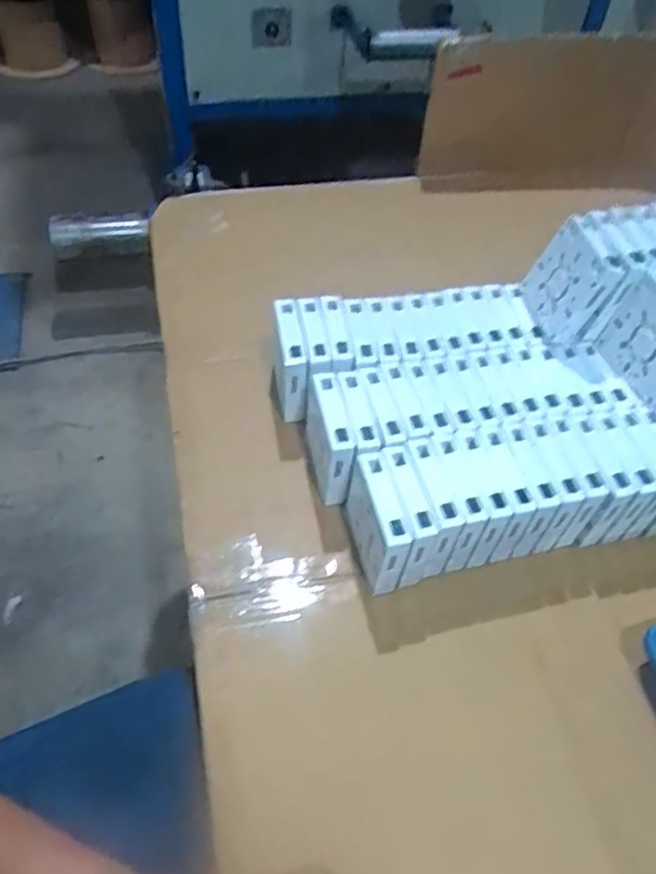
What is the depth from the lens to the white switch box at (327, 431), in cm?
59.6
